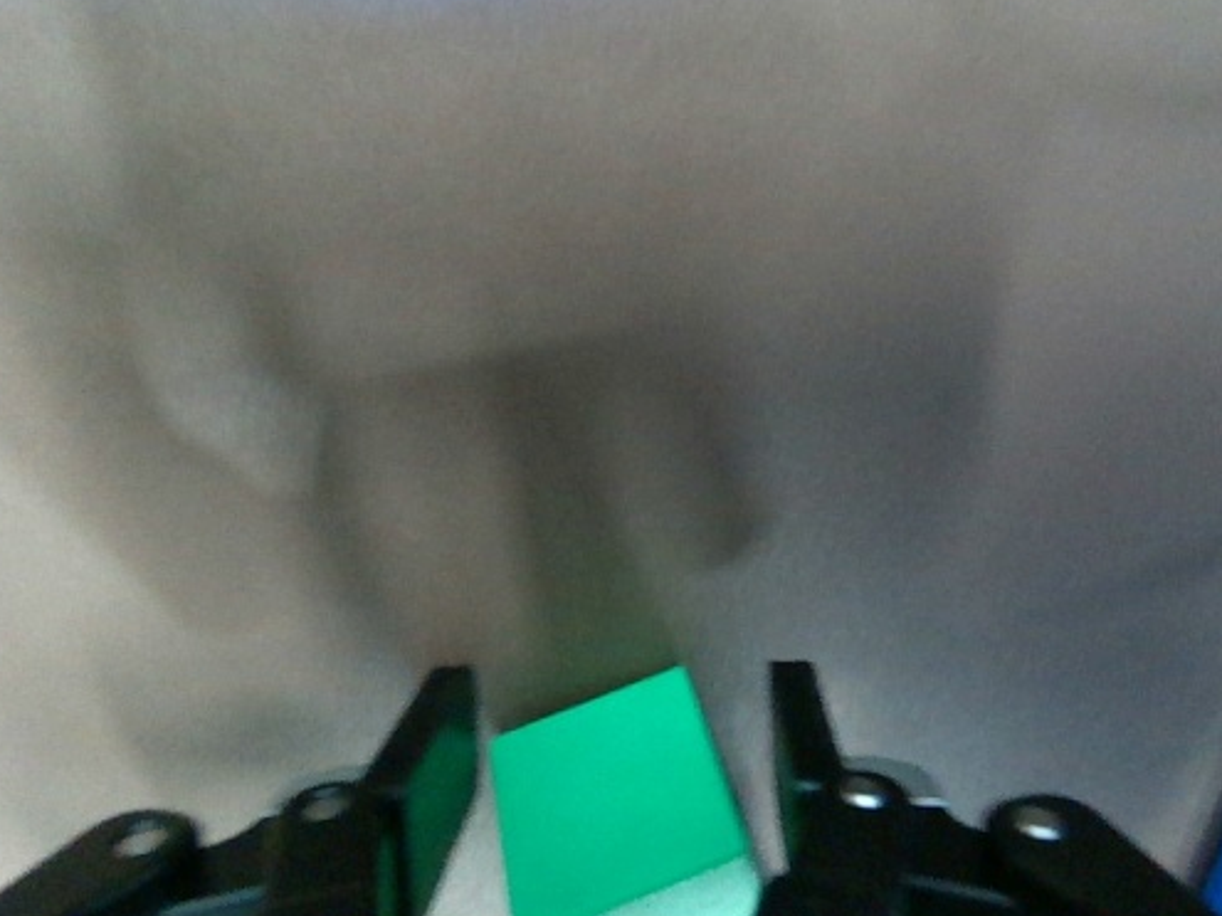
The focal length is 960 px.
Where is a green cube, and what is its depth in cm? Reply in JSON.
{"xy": [618, 811], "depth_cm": 14.7}
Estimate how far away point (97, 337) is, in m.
0.126
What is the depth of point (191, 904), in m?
0.103
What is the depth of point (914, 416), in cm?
15.9
